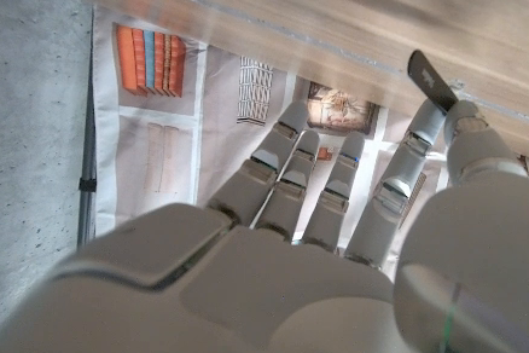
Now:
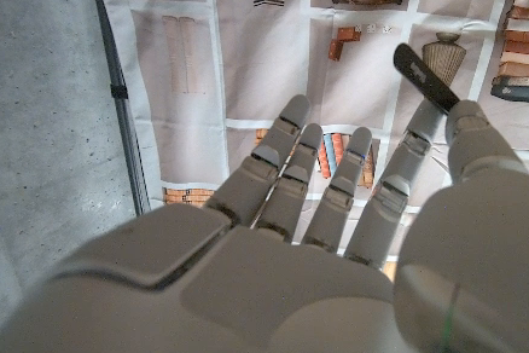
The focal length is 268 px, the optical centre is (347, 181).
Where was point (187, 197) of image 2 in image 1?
hidden
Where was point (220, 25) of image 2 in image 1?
[203, 135]
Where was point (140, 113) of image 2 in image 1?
[105, 206]
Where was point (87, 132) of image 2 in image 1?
[41, 222]
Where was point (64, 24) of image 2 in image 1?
[48, 122]
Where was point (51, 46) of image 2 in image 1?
[27, 142]
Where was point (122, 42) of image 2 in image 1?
[103, 141]
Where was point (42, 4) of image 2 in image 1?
[31, 106]
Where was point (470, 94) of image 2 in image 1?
hidden
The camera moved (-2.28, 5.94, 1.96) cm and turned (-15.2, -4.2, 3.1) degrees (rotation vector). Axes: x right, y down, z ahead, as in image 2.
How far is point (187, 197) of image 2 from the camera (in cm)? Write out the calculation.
Same point in image 1: hidden, so can't triangulate
Estimated depth: about 68.1 cm
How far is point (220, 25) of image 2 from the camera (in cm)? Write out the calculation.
Same point in image 1: (203, 135)
Lens distortion: small, but non-square pixels can throw off triangulation
Estimated depth: about 51.3 cm
